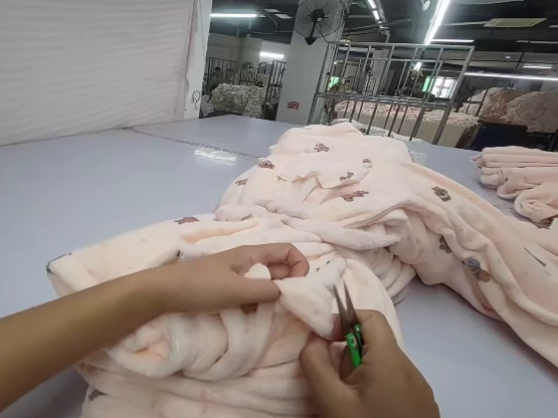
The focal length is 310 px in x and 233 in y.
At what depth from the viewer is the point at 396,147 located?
2.041 ft

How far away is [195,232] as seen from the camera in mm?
352

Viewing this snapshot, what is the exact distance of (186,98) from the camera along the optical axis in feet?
6.344

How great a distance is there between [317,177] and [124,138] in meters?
1.369

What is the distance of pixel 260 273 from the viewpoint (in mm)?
272

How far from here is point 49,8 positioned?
796 mm

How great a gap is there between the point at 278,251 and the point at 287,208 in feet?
0.476

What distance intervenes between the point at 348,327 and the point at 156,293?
13.2 cm

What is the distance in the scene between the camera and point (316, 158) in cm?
55.3

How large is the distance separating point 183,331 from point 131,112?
1.584 m

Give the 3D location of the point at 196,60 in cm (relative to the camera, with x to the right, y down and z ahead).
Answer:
(-52.1, -126.3, 176.4)

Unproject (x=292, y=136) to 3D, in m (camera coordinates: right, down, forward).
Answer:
(0.029, -0.190, 0.615)

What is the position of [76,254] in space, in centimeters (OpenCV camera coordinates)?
(-19.4, 5.9, 30.3)

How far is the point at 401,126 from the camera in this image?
10.764 ft

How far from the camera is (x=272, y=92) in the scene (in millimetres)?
4859

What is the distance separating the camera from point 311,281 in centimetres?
27.5
